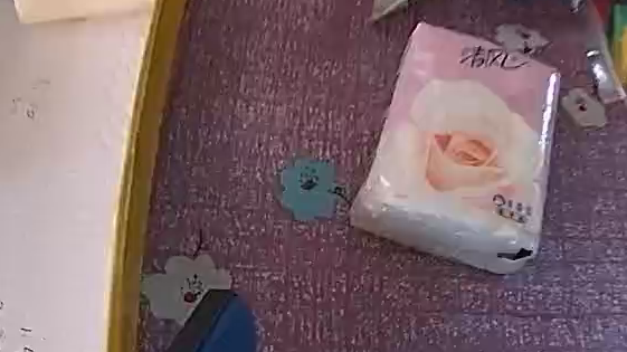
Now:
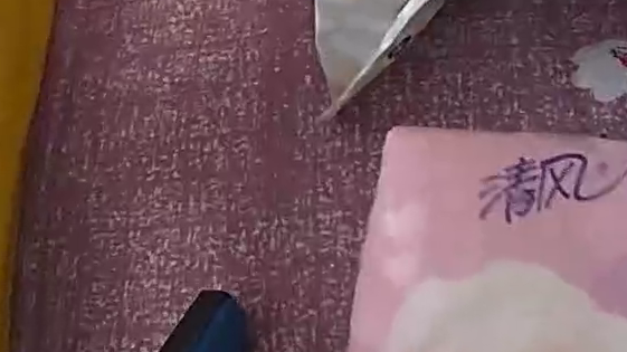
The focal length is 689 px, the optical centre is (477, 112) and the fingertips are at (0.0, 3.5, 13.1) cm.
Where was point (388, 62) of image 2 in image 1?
[406, 4]
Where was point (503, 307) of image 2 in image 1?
[467, 97]
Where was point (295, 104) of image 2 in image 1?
[351, 12]
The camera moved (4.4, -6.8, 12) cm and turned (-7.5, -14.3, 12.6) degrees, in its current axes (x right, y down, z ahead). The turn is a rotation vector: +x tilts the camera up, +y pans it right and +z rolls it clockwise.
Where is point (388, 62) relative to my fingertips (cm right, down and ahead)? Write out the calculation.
Same point in image 1: (406, 4)
Lens distortion: small
With the camera's turn undone = (406, 4) rotated by (7.5, 14.3, -12.6) degrees = (545, -91)
Disparity in x = 545 - 388 = 157 px
Pixels from centre = 545 - 477 = 68 px
Depth = (focal length * move right - pixels from centre * move ahead) / disparity = (689 * 4.4 - 68 * 12) / 157 = (3031.6 - 816) / 157 = 2215.6 / 157 = 14.1 cm
Right of the camera = (x - centre x) * depth / focal length = (388 - 477) * 14.1 / 689 = -1.8 cm
Down from the camera = (y - centre y) * depth / focal length = (62 - 112) * 14.1 / 689 = -1.0 cm
From the fingertips = (right, down, depth) - fingertips = (-1.8, -1.0, 14.1) - (0.0, 3.5, 13.1) = (-1.8, -4.5, 1.0) cm
Would the fingertips close on that exact spot? no
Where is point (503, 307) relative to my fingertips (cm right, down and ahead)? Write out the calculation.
Same point in image 1: (467, 97)
Lens distortion: small
With the camera's turn undone = (467, 97) rotated by (7.5, 14.3, -12.6) degrees = (628, -12)
Disparity in y = -12 - 307 = -319 px
Pixels from centre = -12 - 112 = -124 px
Depth = (focal length * move down - pixels from centre * move ahead) / disparity = (689 * (-6.8) - (-124) * 12) / (-319) = (-4685.2 - (-1488)) / (-319) = -3197.2 / (-319) = 10.0 cm
Right of the camera = (x - centre x) * depth / focal length = (503 - 477) * 10.0 / 689 = 0.4 cm
Down from the camera = (y - centre y) * depth / focal length = (307 - 112) * 10.0 / 689 = 2.8 cm
From the fingertips = (right, down, depth) - fingertips = (0.4, 2.8, 10.0) - (0.0, 3.5, 13.1) = (0.4, -0.7, -3.1) cm
Would the fingertips close on that exact spot? maybe
